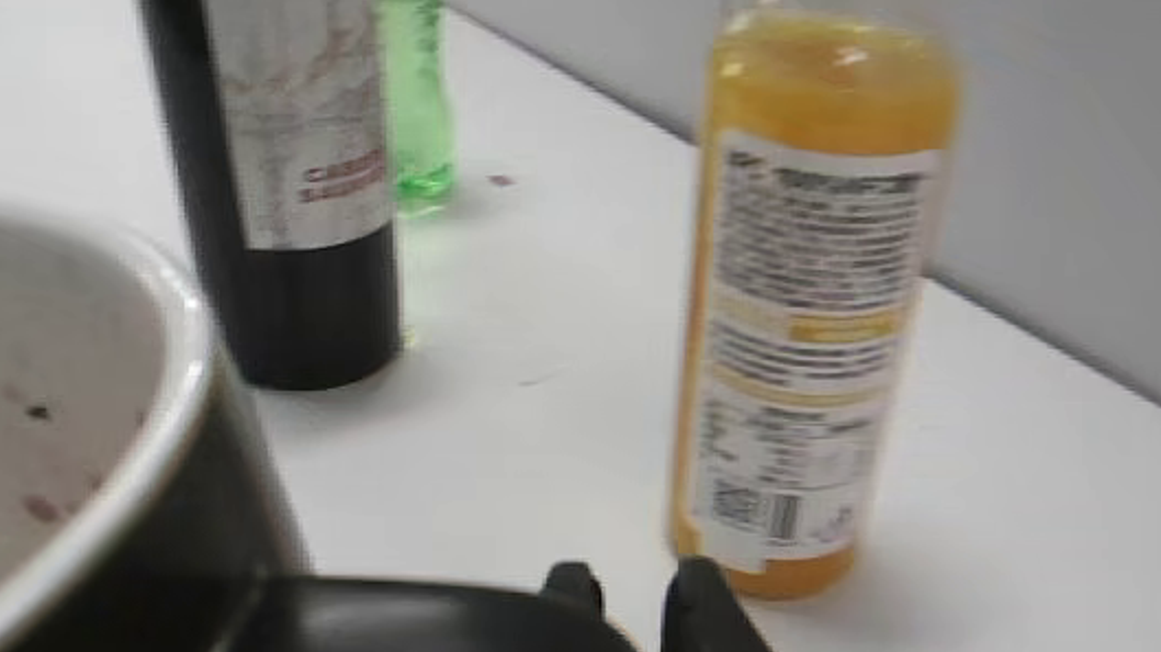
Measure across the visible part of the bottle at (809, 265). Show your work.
Actual size ≈ 4.6 cm
Edge pixels: (696, 254), (918, 277)
Size in the image = √((918 - 696)² + (277 - 254)²) = 223 px
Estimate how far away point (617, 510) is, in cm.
28.6
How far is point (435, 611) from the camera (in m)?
0.078
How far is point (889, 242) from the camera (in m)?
0.211
